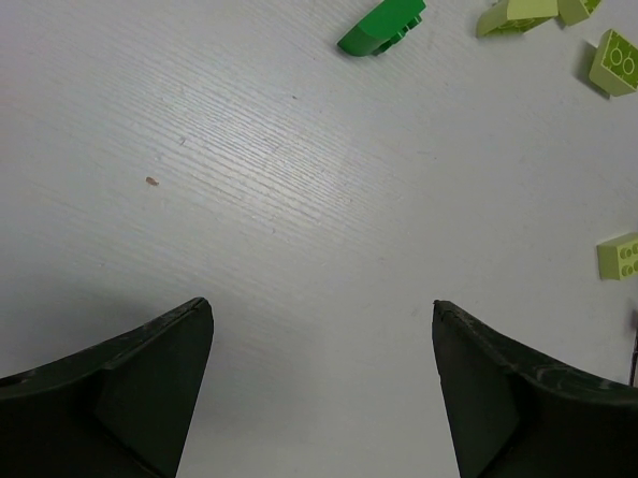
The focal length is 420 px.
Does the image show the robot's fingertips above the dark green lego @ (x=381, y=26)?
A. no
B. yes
A
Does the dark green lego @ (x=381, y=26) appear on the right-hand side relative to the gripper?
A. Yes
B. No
A
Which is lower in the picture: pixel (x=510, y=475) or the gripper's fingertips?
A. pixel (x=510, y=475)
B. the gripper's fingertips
A
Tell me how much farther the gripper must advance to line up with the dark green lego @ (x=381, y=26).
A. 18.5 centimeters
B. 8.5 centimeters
A
